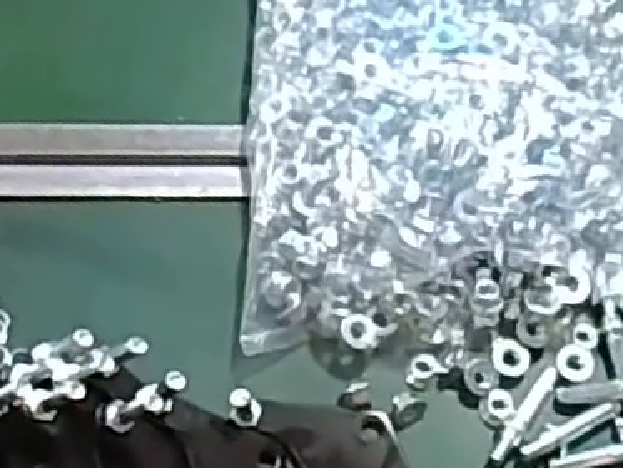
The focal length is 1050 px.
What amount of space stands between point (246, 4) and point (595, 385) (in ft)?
0.881

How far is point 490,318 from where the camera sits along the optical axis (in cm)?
48.3

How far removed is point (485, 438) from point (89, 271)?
0.667ft

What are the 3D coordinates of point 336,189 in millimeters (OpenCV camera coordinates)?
(11, -20, 480)

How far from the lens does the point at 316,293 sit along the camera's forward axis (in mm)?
483

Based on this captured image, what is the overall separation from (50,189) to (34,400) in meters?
0.127

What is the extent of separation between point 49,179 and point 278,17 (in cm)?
14.2

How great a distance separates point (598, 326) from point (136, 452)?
21.6 cm

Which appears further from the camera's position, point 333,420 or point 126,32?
point 126,32

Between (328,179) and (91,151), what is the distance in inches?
4.94

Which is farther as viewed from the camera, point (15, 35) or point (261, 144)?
point (15, 35)

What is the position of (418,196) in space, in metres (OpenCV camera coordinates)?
(0.048, -0.017, 0.470)

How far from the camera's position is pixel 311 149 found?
1.595 feet

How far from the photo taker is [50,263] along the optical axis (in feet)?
1.677

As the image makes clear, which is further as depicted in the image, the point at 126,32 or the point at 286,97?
the point at 126,32

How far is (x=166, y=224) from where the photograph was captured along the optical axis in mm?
515

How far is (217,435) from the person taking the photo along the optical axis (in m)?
0.457

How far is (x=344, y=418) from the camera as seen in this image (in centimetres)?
47.4

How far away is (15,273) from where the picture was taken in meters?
0.509

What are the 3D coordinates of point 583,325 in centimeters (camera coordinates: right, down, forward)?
(12.6, 4.2, 48.9)

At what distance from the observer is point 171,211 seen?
0.517 m
